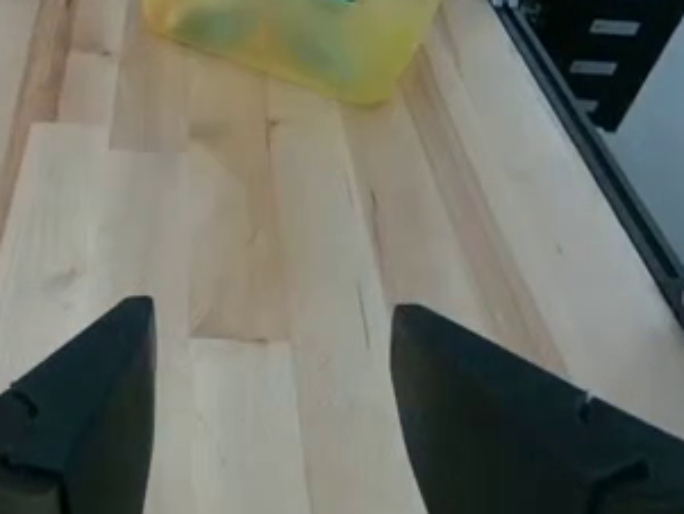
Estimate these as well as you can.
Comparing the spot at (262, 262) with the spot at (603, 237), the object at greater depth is the spot at (603, 237).
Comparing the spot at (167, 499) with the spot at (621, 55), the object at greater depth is the spot at (621, 55).
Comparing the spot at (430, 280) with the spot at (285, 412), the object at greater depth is the spot at (430, 280).
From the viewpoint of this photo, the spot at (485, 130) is 0.460 metres away.
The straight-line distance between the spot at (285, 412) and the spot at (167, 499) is 0.058 metres.
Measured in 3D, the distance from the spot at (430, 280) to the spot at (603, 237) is 0.106 metres.
